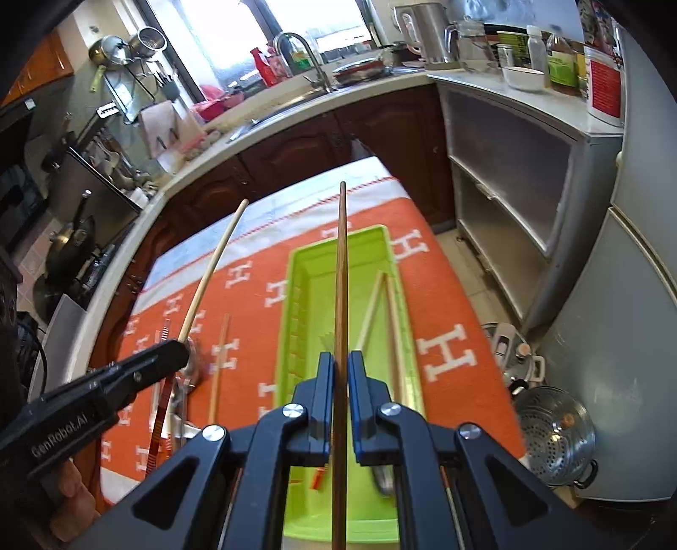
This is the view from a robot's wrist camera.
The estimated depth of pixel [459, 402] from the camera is 7.3 in.
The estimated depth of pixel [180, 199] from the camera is 33.1 in.
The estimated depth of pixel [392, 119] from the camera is 29.2 in.
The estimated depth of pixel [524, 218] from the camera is 20.0 in.
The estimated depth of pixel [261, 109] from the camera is 41.6 in.
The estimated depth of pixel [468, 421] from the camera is 6.9 in.
